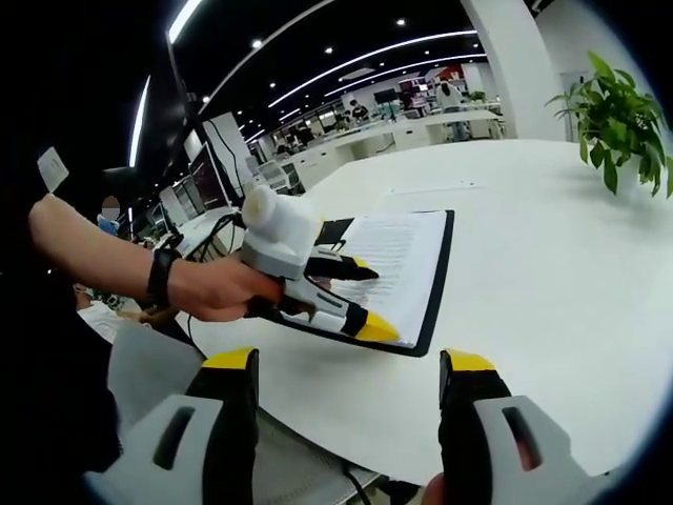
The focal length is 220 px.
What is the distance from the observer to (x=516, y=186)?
15.73 inches

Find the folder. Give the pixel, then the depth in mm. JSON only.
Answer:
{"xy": [436, 285], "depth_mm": 283}

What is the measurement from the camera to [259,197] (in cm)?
17.4

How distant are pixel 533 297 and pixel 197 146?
533.1 cm

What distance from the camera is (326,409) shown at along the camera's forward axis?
200 millimetres

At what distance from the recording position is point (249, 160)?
3540mm

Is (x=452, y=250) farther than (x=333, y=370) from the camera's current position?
Yes

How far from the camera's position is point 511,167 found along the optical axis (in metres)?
0.488

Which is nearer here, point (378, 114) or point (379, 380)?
point (379, 380)

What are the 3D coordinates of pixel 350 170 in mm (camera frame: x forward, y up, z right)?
(1036, 425, 29)

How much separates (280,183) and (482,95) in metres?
4.958

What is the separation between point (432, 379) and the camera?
187mm

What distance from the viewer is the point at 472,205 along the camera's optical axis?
40.6 centimetres

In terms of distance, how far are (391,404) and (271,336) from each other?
0.705 feet

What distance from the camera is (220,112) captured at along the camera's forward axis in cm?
364.9

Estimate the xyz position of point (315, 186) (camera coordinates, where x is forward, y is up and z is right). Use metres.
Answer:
(1.014, 0.336, -0.137)

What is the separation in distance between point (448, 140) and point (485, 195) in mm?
4433

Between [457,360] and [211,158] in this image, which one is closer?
[457,360]
